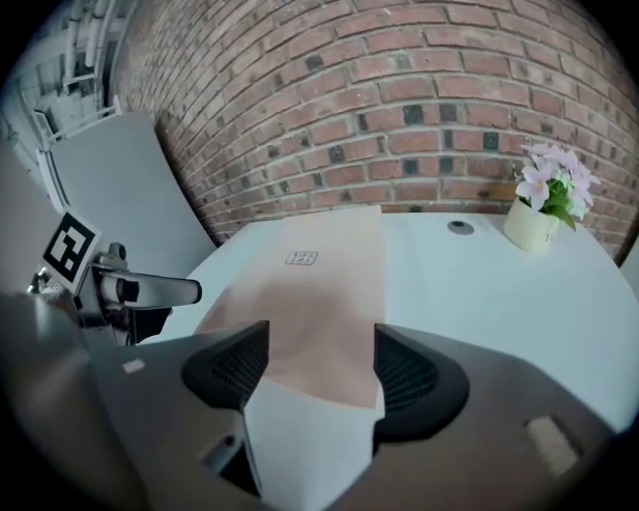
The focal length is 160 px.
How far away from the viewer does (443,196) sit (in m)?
0.30

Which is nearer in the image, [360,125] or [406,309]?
[406,309]

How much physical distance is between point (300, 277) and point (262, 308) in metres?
0.06

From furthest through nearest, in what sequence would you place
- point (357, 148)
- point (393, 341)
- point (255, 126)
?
point (255, 126), point (357, 148), point (393, 341)

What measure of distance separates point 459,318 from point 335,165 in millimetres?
403

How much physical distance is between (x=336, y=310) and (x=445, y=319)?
14.3 cm

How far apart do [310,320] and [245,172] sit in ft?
1.76

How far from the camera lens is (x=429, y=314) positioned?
0.559 feet

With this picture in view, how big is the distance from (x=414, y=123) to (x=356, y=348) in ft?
1.34

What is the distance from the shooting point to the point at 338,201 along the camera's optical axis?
0.43 meters

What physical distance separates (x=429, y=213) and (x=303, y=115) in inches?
15.44

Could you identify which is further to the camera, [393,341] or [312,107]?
[312,107]

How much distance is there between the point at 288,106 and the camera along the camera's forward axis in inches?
11.41

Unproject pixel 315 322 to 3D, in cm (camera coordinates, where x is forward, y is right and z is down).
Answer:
(15.4, -0.4, 6.9)

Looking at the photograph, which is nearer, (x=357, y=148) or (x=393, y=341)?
(x=393, y=341)

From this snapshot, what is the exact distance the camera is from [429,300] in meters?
0.18

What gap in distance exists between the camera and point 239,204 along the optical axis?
0.59 m

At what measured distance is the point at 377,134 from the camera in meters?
0.28

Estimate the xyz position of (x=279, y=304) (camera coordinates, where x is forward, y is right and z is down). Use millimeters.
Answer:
(183, -49, 60)

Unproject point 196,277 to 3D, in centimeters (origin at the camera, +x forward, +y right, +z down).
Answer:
(42.0, -39.2, 7.3)

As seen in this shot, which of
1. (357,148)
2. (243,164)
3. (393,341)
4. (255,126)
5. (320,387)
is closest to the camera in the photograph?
(393,341)

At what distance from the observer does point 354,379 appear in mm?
106

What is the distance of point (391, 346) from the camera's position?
2.53 inches
